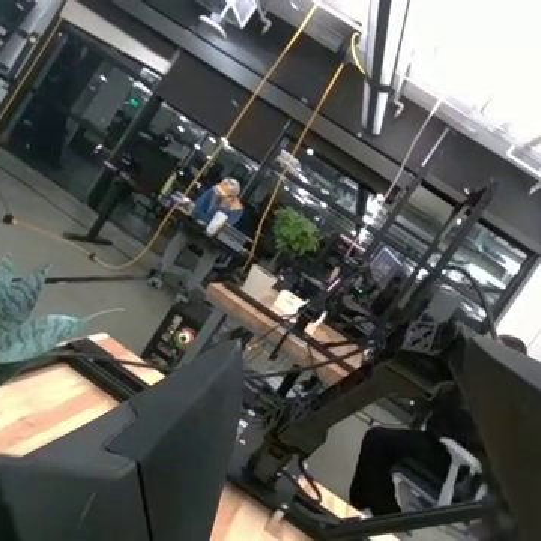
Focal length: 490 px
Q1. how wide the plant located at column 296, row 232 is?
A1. Around 0.22 meters across.

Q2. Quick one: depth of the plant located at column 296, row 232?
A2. Roughly 2.33 meters.

